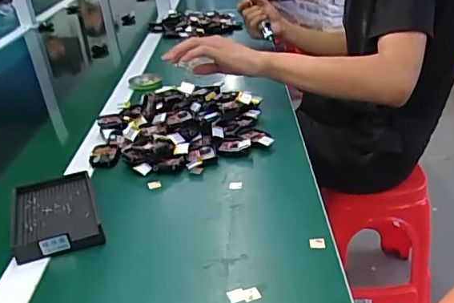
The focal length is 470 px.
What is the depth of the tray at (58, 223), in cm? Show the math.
Edges: (11, 232), (97, 211)
Physical span ~ 10.3 cm
Span in pixels = sqrt((97 - 11)**2 + (232 - 211)**2) = 89 px
Distance from the camera = focal length * physical span / span in pixels = 470 * 10.3 / 89 = 54.4 cm
